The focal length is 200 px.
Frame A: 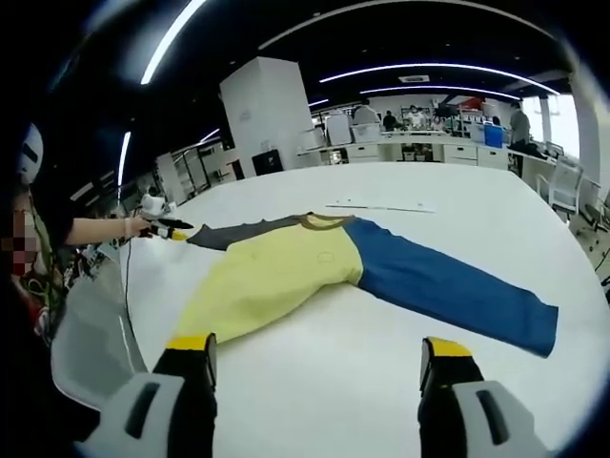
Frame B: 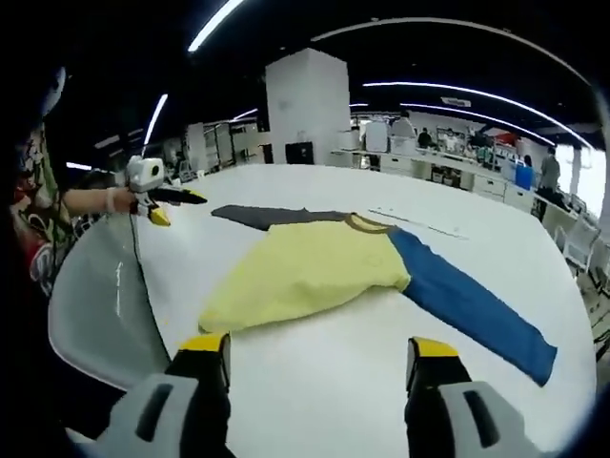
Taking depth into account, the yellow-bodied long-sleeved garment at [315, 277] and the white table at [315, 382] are 143 mm apart.
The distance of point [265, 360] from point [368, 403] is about 121 mm.
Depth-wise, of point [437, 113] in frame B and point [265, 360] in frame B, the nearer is point [265, 360] in frame B.
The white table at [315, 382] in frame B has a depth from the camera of 171 mm.
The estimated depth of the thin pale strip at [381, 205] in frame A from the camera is 493 mm.
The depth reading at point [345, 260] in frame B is 342 mm.
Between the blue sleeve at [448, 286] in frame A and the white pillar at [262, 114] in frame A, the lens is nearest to the blue sleeve.
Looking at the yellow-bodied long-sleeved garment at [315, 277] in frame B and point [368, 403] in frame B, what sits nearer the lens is point [368, 403] in frame B.
